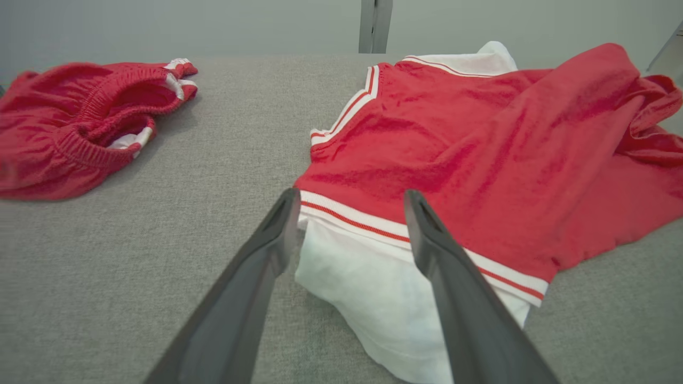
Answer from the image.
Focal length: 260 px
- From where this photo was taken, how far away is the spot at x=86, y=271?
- Approximately 15cm
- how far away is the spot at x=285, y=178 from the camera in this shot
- Approximately 20cm
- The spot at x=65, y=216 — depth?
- Approximately 17cm
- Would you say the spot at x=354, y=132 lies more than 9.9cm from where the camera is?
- Yes
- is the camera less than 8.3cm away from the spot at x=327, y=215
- No
